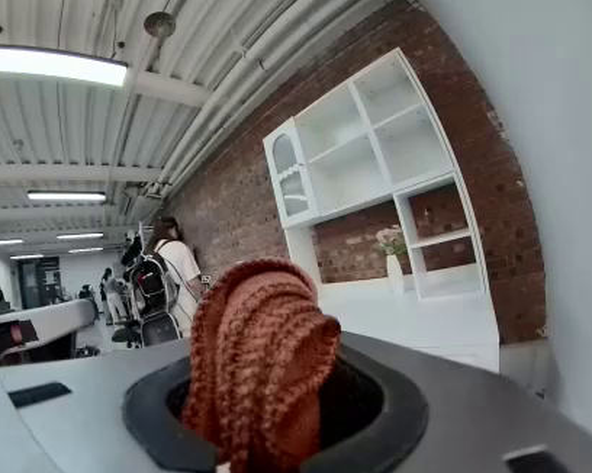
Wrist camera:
| depth reading for the spot at (270, 225) | 6.4 ft. |
| est. distance the spot at (288, 142) to the spot at (303, 132) | 0.4 ft. |
| range the spot at (183, 124) to the spot at (449, 343) | 10.1 ft. |
| the spot at (106, 257) to the spot at (463, 200) dist | 17.3 ft. |
